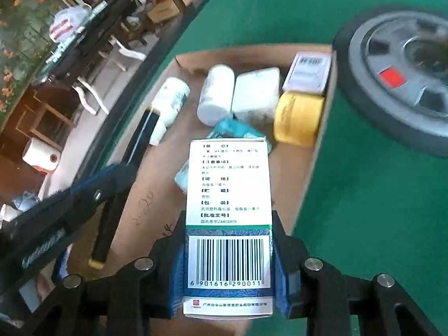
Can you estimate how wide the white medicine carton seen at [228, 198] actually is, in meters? about 0.033 m
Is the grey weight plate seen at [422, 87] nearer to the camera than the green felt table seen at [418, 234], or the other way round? the green felt table
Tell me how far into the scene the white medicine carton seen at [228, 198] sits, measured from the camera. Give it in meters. about 0.095 m
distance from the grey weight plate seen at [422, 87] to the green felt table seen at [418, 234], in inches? about 5.2 in
